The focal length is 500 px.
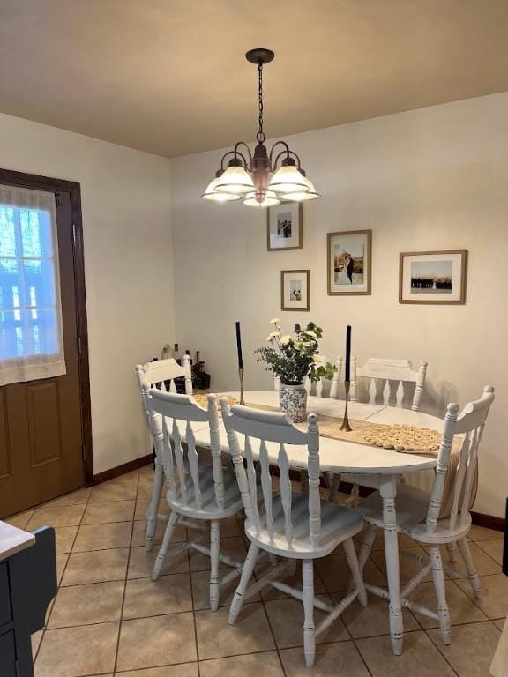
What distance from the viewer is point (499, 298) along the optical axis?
2.91 m

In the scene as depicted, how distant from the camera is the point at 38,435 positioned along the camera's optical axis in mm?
3381

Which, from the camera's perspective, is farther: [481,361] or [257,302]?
[257,302]

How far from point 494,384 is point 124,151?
3100 millimetres

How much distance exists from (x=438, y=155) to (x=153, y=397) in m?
2.22

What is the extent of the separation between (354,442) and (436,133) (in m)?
1.98

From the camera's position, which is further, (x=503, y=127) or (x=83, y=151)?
(x=83, y=151)

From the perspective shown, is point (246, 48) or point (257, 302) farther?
point (257, 302)

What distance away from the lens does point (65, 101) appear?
2.85 metres

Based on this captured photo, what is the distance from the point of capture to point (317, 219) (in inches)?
140

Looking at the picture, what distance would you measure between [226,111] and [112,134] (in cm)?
94

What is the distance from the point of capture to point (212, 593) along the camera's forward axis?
2.30 metres

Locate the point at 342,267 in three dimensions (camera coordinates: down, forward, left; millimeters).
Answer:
(-492, 3477, -614)

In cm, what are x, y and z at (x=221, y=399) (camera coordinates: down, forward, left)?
(25, 205, 13)

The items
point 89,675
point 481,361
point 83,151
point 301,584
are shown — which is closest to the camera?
point 89,675

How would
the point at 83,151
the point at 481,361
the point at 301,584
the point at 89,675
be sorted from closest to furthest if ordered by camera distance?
the point at 89,675, the point at 301,584, the point at 481,361, the point at 83,151

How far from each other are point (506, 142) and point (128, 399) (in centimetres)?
314

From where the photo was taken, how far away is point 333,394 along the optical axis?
3297 mm

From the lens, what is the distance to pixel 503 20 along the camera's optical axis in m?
1.98

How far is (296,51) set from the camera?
88.1 inches

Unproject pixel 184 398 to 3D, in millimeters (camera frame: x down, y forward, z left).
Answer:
(258, 2180, 301)

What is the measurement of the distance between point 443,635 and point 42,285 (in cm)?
298

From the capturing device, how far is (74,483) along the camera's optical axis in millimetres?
3652
